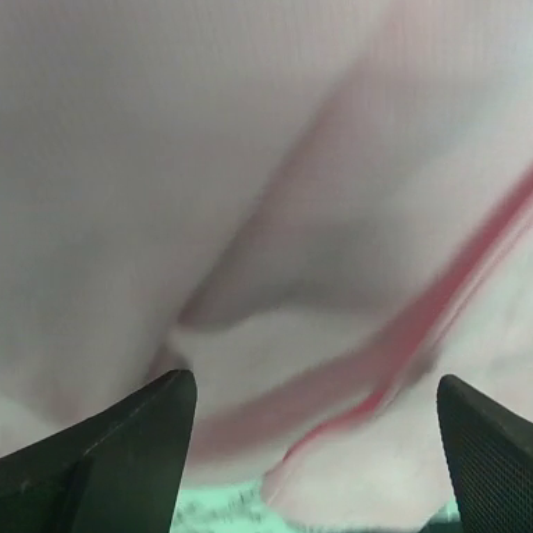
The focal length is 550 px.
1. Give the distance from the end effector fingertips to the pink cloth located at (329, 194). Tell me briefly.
About 5.4cm from the pink cloth.
